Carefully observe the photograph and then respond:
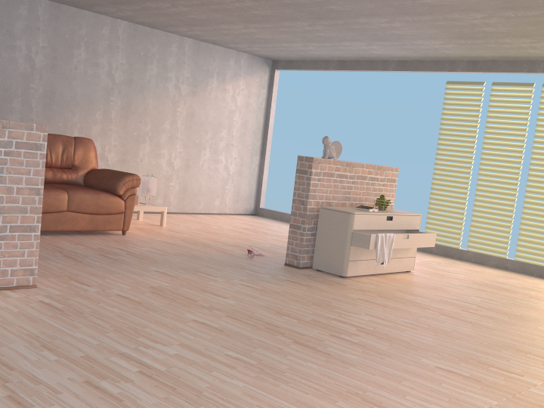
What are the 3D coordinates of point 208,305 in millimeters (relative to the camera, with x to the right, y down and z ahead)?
(-425, 680, 4488)

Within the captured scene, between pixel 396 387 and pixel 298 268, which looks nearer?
pixel 396 387

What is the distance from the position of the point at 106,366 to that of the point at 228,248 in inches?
156

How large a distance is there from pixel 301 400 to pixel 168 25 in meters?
6.71

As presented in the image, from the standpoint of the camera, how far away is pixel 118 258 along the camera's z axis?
585 cm

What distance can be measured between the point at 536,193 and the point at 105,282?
5.14 meters

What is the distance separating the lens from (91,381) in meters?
2.91

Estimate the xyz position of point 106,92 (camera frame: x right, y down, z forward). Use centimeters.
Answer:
(-210, -141, 875)

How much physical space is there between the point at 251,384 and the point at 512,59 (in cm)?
610

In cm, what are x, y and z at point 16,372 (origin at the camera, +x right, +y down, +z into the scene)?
(-110, 73, 293)

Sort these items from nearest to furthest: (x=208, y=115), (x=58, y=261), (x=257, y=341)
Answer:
1. (x=257, y=341)
2. (x=58, y=261)
3. (x=208, y=115)

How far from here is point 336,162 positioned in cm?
645

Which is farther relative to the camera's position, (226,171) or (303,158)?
(226,171)

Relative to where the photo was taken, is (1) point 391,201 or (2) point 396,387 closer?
(2) point 396,387

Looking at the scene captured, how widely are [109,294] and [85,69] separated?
4749 mm

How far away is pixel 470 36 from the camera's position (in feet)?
22.4

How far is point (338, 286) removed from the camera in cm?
565

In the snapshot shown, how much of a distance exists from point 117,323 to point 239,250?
3.23 m

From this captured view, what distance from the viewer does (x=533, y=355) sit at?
409 cm

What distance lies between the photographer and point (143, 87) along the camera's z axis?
9.12 metres

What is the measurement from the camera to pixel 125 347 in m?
3.42

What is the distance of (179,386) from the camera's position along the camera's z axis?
116 inches

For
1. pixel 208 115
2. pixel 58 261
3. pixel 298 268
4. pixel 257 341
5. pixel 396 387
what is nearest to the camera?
pixel 396 387
